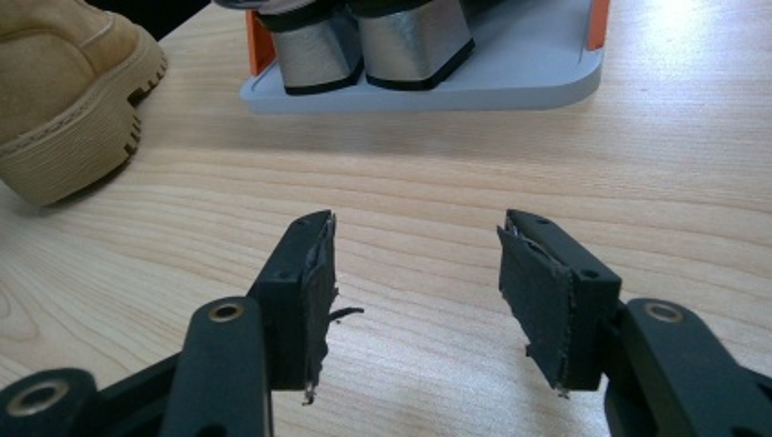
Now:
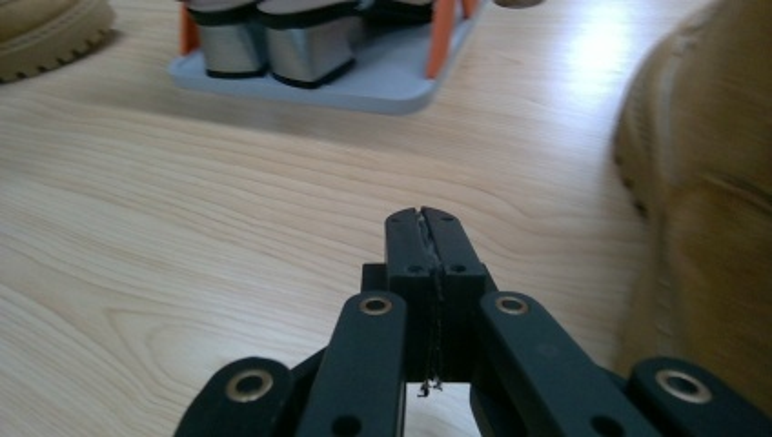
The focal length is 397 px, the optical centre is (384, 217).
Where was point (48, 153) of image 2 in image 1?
[126, 214]
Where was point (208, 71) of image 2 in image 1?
[287, 89]
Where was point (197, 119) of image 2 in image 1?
[284, 150]
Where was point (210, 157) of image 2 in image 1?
[310, 199]
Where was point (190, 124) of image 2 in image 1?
[276, 158]
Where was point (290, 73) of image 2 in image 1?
[394, 73]
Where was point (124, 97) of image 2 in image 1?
[198, 134]
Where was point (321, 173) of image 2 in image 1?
[471, 208]
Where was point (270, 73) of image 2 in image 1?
[366, 78]
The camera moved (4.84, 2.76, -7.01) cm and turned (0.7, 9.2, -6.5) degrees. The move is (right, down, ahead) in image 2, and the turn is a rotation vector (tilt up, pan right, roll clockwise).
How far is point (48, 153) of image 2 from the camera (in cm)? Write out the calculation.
In image 1: (126, 214)
Lens distortion: small
Without the rotation = (126, 214) rotated by (-0.7, -9.2, 6.5) degrees = (26, 182)
Parallax in y = 182 - 153 = 29 px
Pixels from centre = 182 - 217 = -35 px
Depth = (focal length * move down - pixels from centre * move ahead) / parallax = (397 * 2.76 - (-35) * (-7.01)) / 29 = (1095.72 - 245.35) / 29 = 850.37 / 29 = 29.3 cm
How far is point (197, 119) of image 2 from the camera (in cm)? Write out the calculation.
In image 1: (284, 150)
Lens distortion: small
Without the rotation = (284, 150) rotated by (-0.7, -9.2, 6.5) degrees = (222, 136)
Parallax in x = 222 - 197 = 25 px
Pixels from centre = 222 - 384 = -162 px
Depth = (focal length * move right - pixels from centre * move ahead) / parallax = (397 * 4.84 - (-162) * (-7.01)) / 25 = (1921.48 - 1135.62) / 25 = 785.86 / 25 = 31.4 cm
